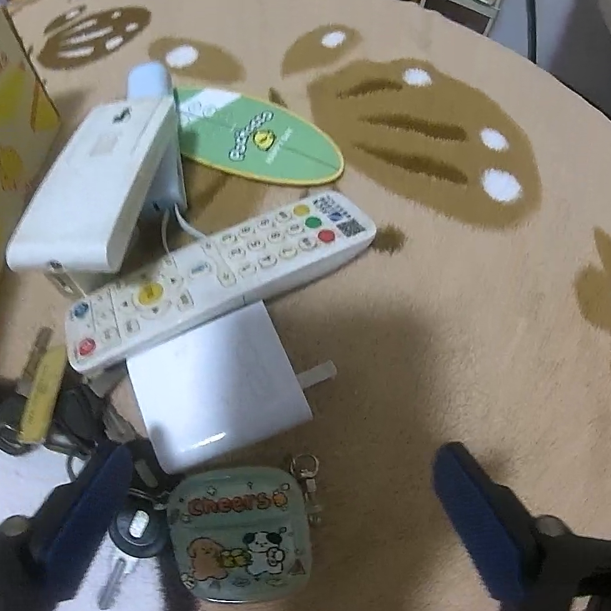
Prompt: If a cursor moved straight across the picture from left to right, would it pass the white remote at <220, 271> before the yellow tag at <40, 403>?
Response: No.

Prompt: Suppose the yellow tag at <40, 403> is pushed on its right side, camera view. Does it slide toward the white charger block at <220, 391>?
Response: No.

